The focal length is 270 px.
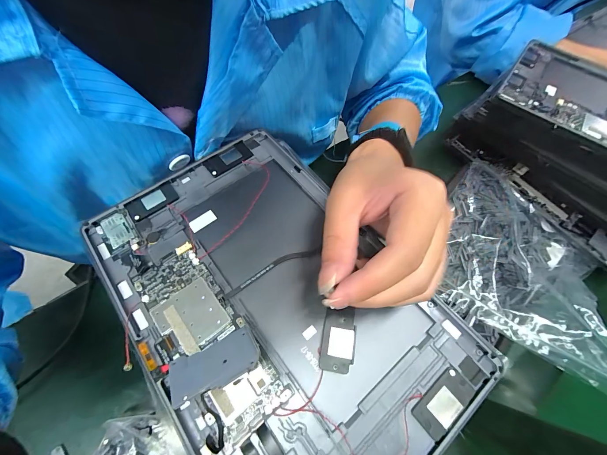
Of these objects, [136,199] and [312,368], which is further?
[136,199]

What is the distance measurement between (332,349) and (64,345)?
1.030 ft

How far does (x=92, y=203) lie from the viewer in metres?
0.221

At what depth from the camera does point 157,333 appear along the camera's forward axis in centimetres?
16.7

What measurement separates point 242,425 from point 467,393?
0.422 feet

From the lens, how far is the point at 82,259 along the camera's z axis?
0.275 metres

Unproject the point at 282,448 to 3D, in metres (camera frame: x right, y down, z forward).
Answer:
(-0.011, 0.118, 0.142)

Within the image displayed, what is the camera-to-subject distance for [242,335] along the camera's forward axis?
0.534ft

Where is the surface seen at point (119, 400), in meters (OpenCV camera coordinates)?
(-0.191, 0.178, 0.274)

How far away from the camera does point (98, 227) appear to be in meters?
0.200

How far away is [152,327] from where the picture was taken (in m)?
0.169

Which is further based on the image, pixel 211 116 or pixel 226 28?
pixel 211 116

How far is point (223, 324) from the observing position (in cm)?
16.9

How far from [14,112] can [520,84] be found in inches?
17.54

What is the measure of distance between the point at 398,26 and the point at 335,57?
0.241 ft

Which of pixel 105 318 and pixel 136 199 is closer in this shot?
pixel 136 199

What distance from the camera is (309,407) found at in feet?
0.498

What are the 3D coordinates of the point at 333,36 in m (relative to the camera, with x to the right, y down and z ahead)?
(0.025, -0.162, 0.225)

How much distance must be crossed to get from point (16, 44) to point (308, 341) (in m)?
0.218

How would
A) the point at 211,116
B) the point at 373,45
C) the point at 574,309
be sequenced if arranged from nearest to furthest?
the point at 211,116
the point at 373,45
the point at 574,309

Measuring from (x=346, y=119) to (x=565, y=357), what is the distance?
34.5 cm

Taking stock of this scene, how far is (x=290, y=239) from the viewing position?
23.6cm

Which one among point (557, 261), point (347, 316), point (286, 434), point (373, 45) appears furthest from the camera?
point (557, 261)
